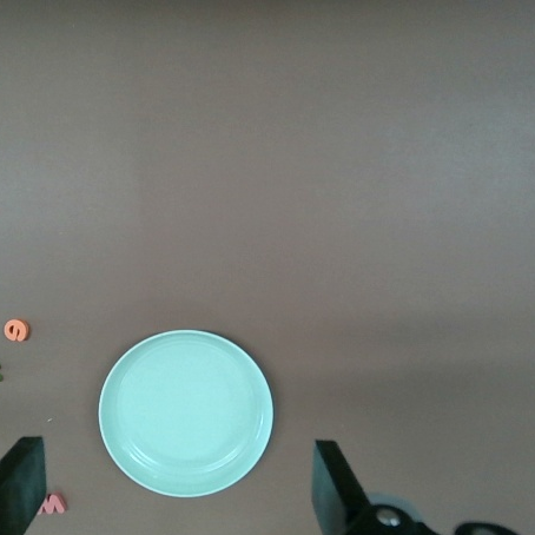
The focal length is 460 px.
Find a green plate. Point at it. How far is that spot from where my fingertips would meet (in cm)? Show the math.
Where the fingertips would meet: pixel (182, 450), depth ~ 16.4 cm
Green plate: pixel (187, 414), depth ~ 53.5 cm
Forward = object depth - fingertip depth = 53.5 - 16.4 = 37.1 cm
Right of the fingertips ~ -1.8 cm
Down from the fingertips ~ 9.2 cm
Total distance = sqrt(forward**2 + right**2 + down**2) = sqrt(37.1**2 + (-1.8)**2 + 9.2**2) = 38.3 cm
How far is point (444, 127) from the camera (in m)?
0.506
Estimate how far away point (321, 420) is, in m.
0.542
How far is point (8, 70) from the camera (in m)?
0.502
